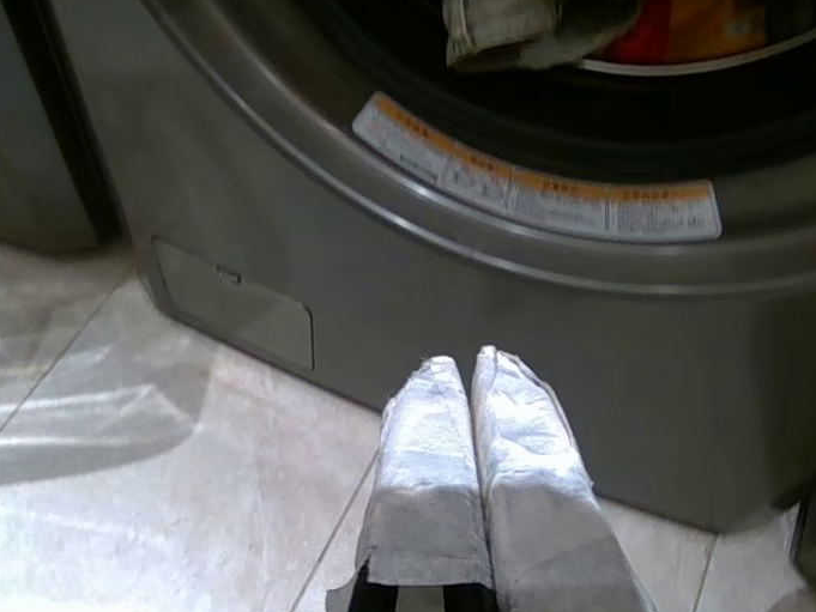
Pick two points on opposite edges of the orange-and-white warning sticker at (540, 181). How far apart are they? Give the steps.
True size: about 23.9 cm
Endpoints: (354, 131), (720, 230)
Apparent size = sqrt((720 - 354)^2 + (230 - 131)^2) = 379 px
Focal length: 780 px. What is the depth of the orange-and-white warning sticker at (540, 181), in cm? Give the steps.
Distance = focal length * true size / apparent size = 780 * 23.9 / 379 = 49.2 cm
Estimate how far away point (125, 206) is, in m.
0.663
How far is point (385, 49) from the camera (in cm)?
47.3
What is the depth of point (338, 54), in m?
0.480
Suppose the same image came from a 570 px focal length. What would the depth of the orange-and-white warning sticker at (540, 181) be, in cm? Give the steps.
Distance = focal length * true size / apparent size = 570 * 23.9 / 379 = 35.9 cm
